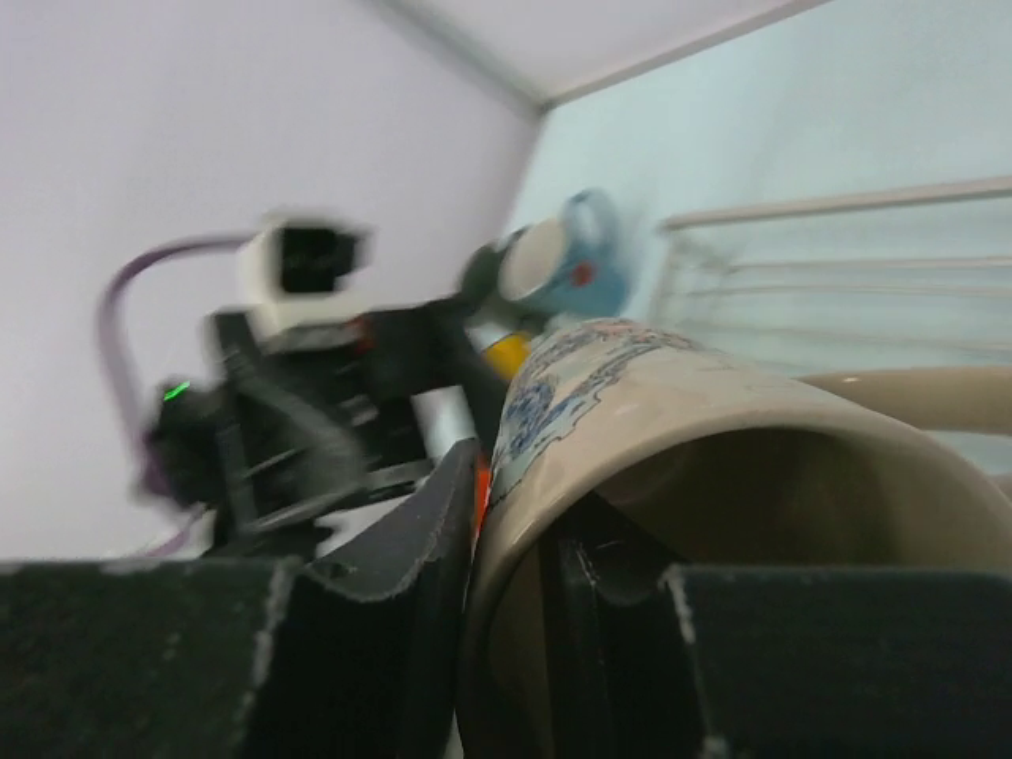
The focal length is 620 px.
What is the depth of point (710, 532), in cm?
15.9
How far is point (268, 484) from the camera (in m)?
0.27
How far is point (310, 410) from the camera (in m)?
0.25
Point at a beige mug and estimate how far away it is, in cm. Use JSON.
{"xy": [743, 465], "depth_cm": 15.6}
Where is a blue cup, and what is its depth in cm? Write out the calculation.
Position in the image: (560, 269)
Edge pixels: (562, 206), (562, 312)
Apparent size = 312 - 206 = 106 px
Actual size ≈ 10.1 cm
Depth = focal length * actual size / apparent size = 620 * 10.1 / 106 = 59.1 cm
